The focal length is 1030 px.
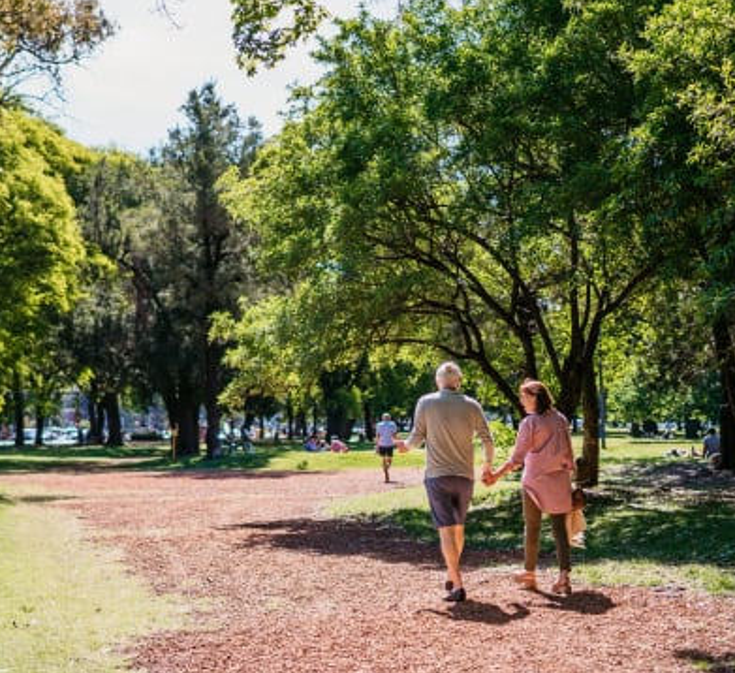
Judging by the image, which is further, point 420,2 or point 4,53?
point 4,53

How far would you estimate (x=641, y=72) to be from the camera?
14346 mm

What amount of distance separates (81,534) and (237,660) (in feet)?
34.1

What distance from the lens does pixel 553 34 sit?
1747 centimetres

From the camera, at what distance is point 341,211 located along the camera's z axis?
17427 mm

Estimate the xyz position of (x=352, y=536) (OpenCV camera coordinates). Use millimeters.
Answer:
(-251, 3286, 17063)

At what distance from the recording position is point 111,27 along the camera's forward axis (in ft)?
89.3

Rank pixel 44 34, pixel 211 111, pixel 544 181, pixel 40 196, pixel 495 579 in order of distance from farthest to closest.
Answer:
pixel 211 111 → pixel 40 196 → pixel 44 34 → pixel 544 181 → pixel 495 579

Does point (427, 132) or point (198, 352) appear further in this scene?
point (198, 352)

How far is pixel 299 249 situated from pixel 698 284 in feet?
22.9

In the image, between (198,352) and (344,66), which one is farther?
(198,352)

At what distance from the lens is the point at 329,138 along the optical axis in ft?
64.3

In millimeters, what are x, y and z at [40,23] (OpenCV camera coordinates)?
(-8247, -7892, 25731)

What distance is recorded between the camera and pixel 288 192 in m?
19.8

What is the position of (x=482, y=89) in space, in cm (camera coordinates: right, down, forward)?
(190, -411, 1719)

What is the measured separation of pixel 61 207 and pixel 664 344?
23.4 m

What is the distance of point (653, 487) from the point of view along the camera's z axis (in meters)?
23.4

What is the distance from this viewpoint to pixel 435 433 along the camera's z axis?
375 inches

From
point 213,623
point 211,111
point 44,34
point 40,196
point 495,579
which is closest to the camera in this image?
point 213,623

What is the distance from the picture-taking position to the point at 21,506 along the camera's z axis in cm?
2330

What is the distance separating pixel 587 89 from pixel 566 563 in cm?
933

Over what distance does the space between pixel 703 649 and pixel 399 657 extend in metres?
2.22

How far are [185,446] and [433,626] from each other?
42.3 meters
